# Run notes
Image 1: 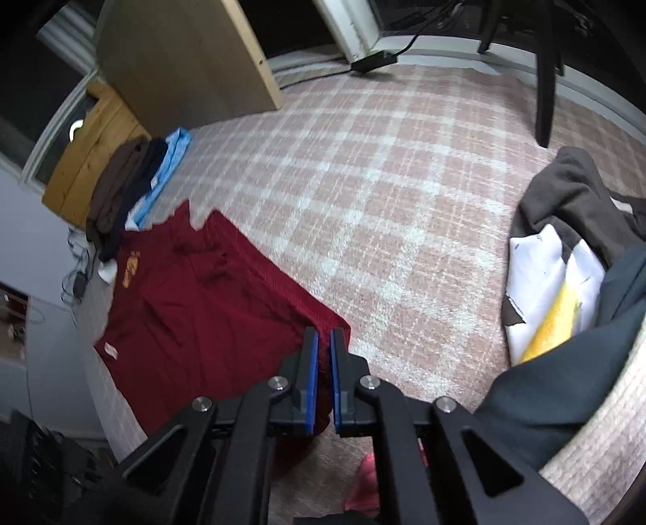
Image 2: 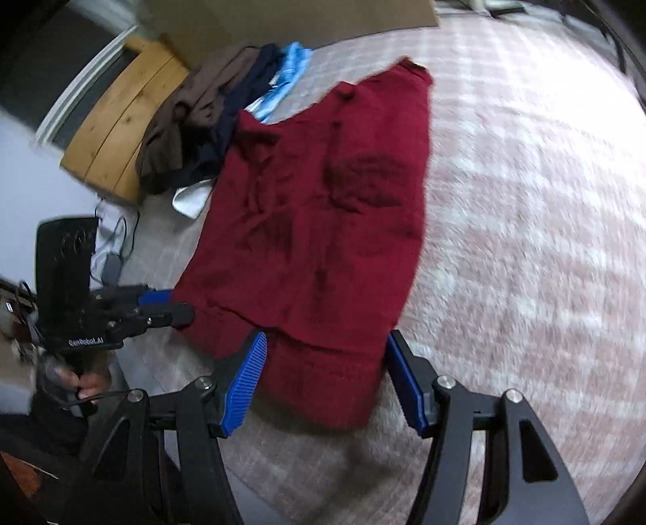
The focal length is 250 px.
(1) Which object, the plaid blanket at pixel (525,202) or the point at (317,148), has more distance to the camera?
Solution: point at (317,148)
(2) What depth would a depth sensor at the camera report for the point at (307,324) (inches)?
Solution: 5.0
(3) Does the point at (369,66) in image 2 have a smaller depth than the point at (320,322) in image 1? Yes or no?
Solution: No
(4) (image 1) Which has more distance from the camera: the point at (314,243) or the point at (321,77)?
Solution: point at (321,77)
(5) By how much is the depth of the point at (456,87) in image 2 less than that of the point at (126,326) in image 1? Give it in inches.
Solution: 4.8
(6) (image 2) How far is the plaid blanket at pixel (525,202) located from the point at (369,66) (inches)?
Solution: 8.1
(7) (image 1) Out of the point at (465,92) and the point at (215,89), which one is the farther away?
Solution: point at (215,89)
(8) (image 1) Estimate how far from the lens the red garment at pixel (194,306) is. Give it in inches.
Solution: 7.8
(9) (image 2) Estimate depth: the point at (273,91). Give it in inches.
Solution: 10.2
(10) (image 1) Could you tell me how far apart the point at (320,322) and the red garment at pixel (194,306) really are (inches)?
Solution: 4.8
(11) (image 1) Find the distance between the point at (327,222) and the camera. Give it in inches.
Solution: 7.2
